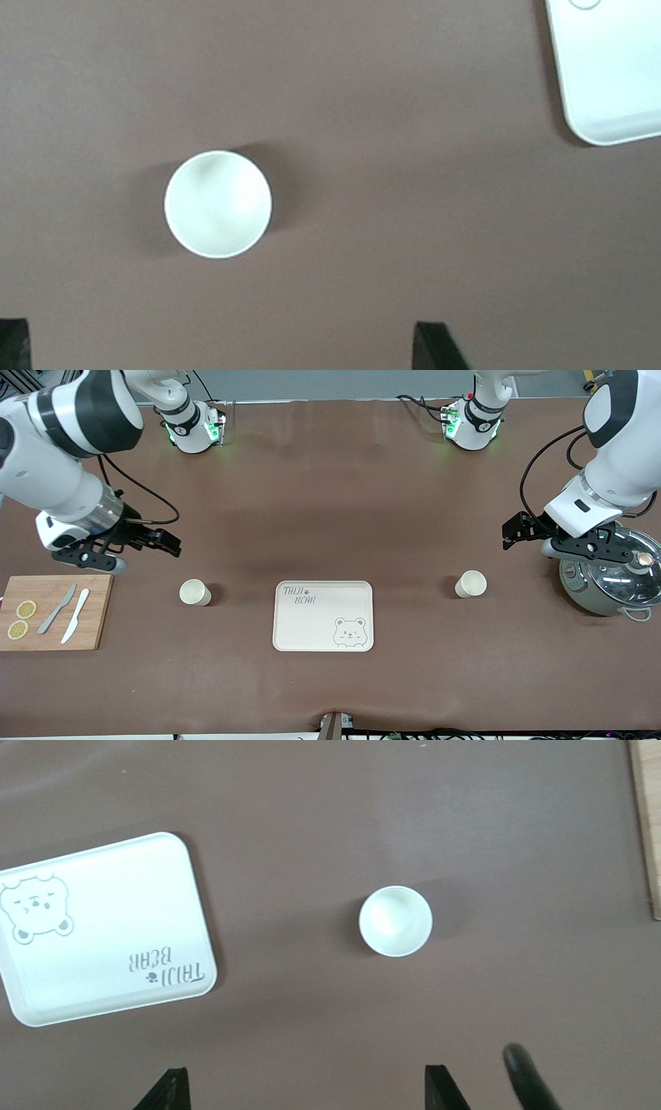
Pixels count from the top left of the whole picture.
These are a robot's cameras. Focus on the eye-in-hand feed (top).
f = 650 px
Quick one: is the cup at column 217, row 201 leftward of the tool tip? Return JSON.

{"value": true}

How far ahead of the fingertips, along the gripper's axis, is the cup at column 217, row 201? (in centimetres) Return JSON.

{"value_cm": 38}

